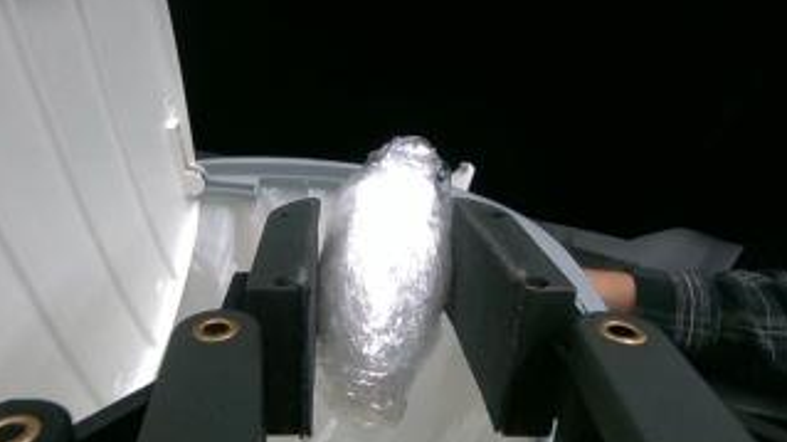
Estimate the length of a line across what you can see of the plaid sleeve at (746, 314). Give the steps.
Real span ≈ 8.5 cm
Opposite edges: (745, 380), (747, 271)
Span in the image = sqrt((747 - 745)^2 + (380 - 271)^2) = 109 px
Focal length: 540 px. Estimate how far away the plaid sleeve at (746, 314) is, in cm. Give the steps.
Distance = focal length * real span / span in the image = 540 * 8.5 / 109 = 42.1 cm
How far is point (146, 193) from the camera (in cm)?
20.0
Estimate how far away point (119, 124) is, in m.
0.181
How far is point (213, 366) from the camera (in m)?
0.064
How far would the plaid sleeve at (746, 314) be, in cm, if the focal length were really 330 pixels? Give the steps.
Distance = focal length * real span / span in the image = 330 * 8.5 / 109 = 25.7 cm
